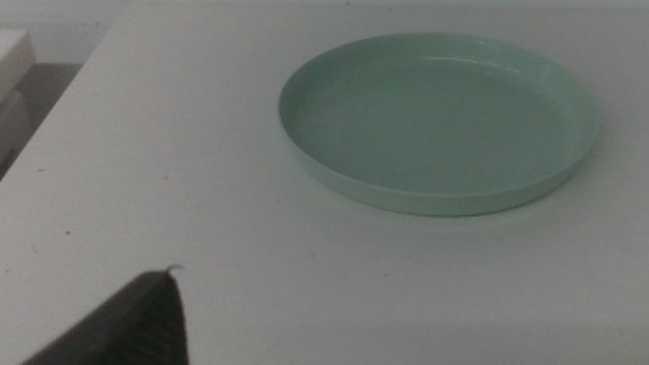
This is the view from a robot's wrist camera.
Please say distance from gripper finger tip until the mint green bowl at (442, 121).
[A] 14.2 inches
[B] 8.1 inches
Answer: [A]
